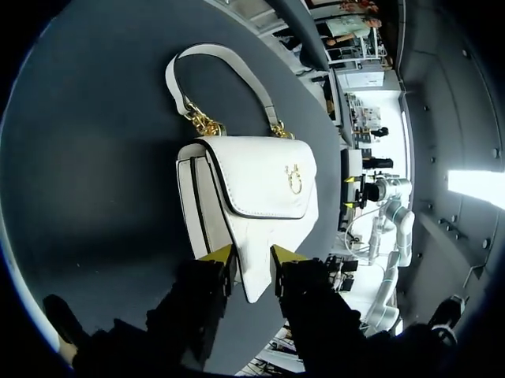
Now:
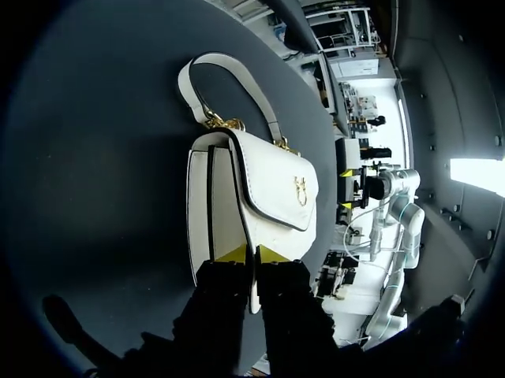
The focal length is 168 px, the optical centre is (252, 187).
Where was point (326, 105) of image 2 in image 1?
[332, 118]
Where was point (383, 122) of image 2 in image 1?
[386, 133]
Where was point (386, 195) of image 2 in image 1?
[380, 198]
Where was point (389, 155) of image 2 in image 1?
[390, 166]
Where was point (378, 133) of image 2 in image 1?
[381, 144]
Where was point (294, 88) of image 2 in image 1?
[314, 112]
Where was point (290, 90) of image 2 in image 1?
[312, 115]
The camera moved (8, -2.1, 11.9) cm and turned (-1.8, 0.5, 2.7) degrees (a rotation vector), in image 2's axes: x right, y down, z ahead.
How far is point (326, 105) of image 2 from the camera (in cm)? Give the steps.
Match in image 1: (332, 118)
Lens distortion: too large to triangulate
Depth by eye ≈ 133.6 cm
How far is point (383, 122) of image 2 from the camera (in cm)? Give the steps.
Match in image 1: (386, 133)
Lens distortion: too large to triangulate
Depth by eye ≈ 327.0 cm
